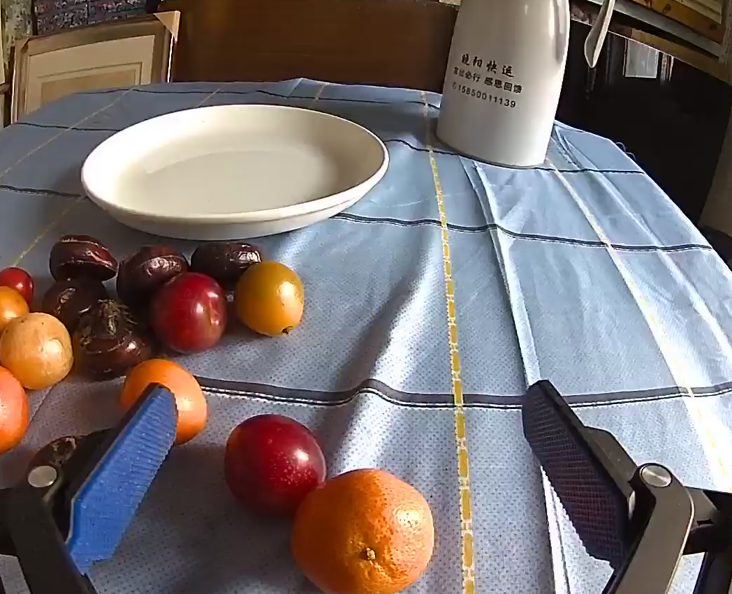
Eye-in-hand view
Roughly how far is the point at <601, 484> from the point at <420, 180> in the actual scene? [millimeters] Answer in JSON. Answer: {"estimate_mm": 353}
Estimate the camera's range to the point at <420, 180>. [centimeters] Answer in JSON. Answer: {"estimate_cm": 39.1}
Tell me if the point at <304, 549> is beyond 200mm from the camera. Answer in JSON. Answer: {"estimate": false}
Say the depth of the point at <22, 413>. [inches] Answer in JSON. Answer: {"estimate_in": 5.6}
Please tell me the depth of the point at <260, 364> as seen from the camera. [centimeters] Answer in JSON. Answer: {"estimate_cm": 20.9}
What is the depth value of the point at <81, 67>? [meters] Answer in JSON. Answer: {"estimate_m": 0.978}
